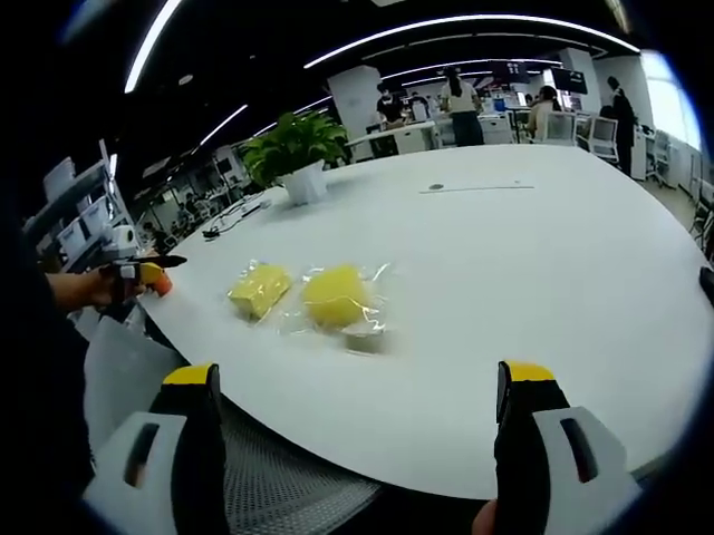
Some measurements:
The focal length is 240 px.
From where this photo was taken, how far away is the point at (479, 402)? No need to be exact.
~15 centimeters.
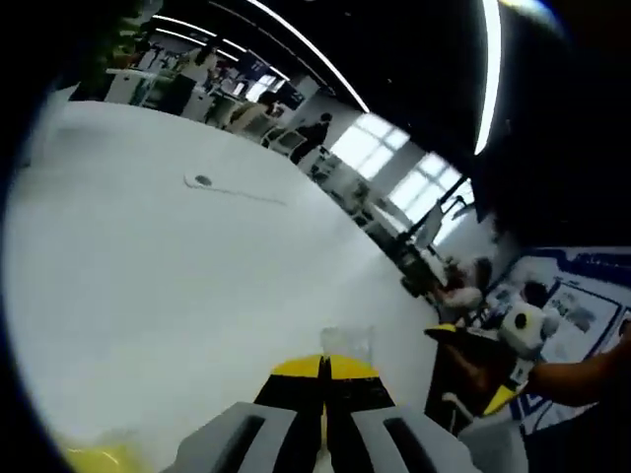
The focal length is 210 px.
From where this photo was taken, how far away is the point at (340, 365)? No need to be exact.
~9 centimeters.
